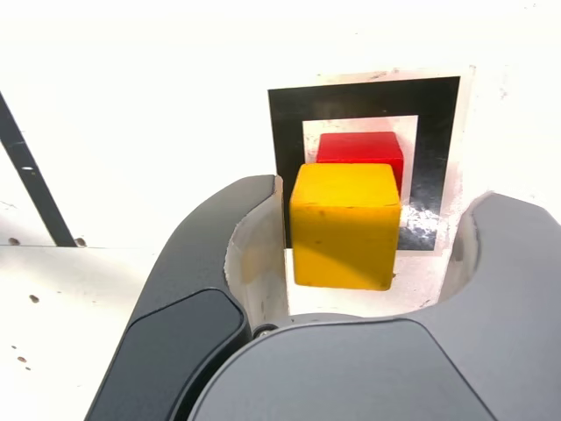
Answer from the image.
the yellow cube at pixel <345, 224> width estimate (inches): 1.6
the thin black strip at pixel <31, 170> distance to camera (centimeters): 24.2
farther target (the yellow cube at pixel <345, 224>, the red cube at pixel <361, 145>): red cube
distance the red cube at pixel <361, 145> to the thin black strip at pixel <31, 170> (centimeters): 22.8
